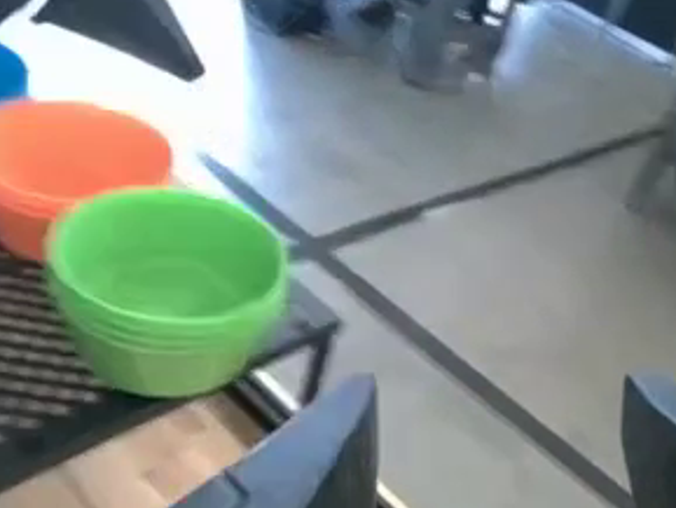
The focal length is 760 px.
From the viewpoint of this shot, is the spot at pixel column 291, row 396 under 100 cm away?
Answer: yes
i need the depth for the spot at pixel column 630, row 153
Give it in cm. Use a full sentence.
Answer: The spot at pixel column 630, row 153 is at a depth of 355.9 cm.
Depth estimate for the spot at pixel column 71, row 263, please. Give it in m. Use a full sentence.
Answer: The camera is separated from the spot at pixel column 71, row 263 by 0.429 m.
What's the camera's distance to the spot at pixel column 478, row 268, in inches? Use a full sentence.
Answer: Relative to the camera, the spot at pixel column 478, row 268 sits at a depth of 96.8 in.
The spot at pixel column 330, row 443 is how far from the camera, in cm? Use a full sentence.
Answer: Looking through the camera, the spot at pixel column 330, row 443 is about 8.0 cm away.
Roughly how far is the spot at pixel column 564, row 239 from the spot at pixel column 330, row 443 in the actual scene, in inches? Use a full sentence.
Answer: The segment joining the spot at pixel column 564, row 239 and the spot at pixel column 330, row 443 has a length of 109.5 in.
